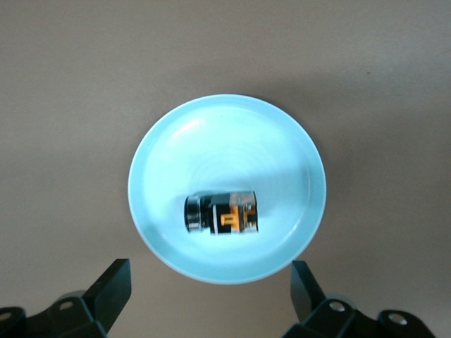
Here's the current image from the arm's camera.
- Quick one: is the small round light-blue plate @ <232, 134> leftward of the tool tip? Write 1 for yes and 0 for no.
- 0
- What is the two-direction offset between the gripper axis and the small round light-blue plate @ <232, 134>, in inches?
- You'd move 0.6 in right and 3.5 in up.
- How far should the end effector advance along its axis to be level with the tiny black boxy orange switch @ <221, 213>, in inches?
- 3.1 in along the approach axis.
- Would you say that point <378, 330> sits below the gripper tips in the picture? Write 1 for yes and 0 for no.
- 1.
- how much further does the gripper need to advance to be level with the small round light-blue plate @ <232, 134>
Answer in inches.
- 4.0 in along the approach axis.
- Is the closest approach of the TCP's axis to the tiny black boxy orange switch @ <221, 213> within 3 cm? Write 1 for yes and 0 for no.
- 1
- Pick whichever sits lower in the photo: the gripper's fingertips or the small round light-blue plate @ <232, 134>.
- In the photo, the gripper's fingertips appear lower than the small round light-blue plate @ <232, 134>.
